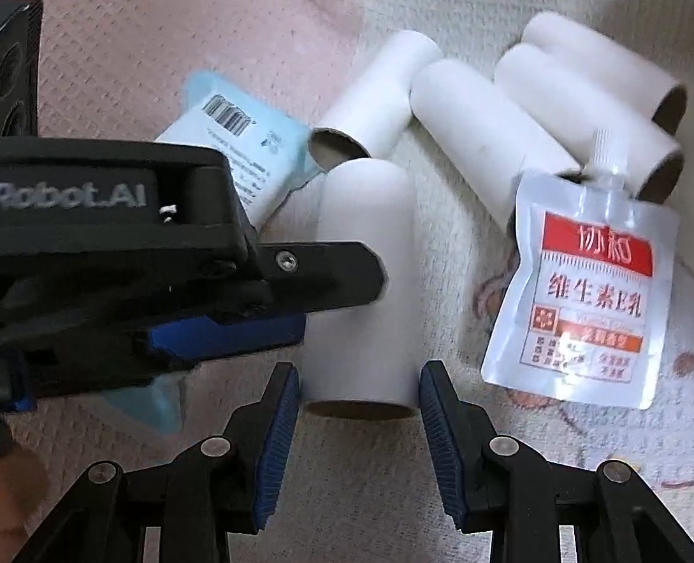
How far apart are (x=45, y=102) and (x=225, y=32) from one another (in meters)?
0.13

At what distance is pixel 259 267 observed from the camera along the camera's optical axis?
0.281 ft

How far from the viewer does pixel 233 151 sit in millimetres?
193

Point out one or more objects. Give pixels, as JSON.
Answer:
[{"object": "red label", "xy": [585, 298]}]

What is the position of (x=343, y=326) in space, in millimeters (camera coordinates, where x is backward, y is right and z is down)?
(-118, -1, 14)

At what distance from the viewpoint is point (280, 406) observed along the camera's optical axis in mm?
96

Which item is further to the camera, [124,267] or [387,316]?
[387,316]

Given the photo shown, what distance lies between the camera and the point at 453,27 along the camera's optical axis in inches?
8.42

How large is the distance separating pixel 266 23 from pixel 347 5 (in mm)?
59

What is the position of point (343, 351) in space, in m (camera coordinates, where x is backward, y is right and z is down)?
(-0.115, -0.001, 0.021)

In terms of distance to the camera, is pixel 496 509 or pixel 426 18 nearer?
pixel 496 509

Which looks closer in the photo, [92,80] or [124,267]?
[124,267]

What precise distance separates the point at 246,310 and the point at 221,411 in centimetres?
11.2

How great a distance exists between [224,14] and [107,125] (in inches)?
4.35

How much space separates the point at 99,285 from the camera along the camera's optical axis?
6.2 cm

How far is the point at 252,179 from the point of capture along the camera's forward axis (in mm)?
196

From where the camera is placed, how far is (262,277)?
8.6 centimetres

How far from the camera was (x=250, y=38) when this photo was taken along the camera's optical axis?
0.23 metres
